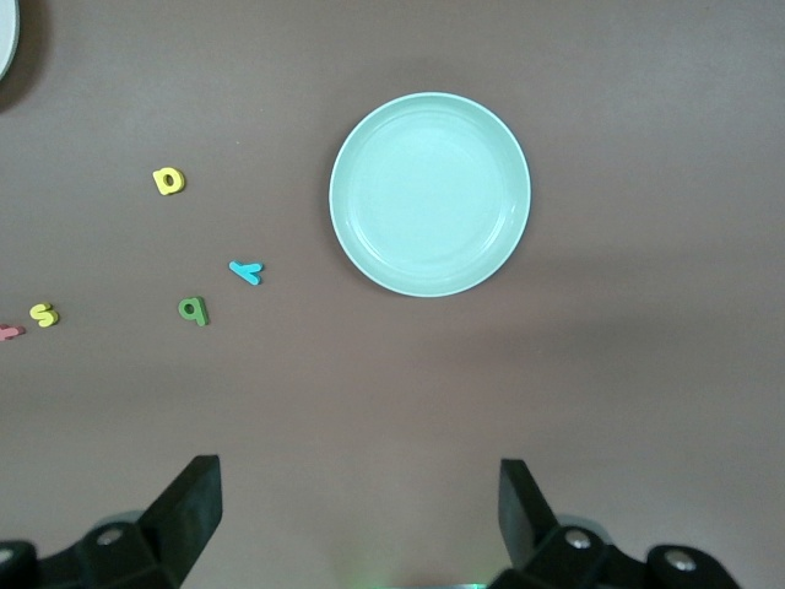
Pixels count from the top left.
To face the green plate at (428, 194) head-on, the hand should translate 1.9 inches to the right and 4.9 inches up.
In camera coordinates, the green plate has a depth of 19.1 inches.
From the fingertips, the distance to the dark green stem-and-bowl letter comes to 16.0 inches.
